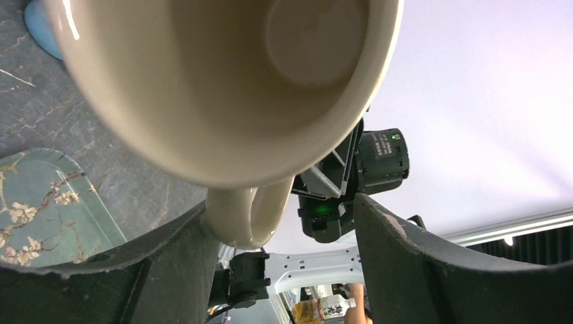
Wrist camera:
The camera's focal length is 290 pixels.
[request] The blossom-patterned tray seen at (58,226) left of the gripper?
[reply] yes
[request] how far forward along the gripper's axis is the blossom-patterned tray relative to the finger tips
Use millimetres.
[reply] Looks like 77mm.
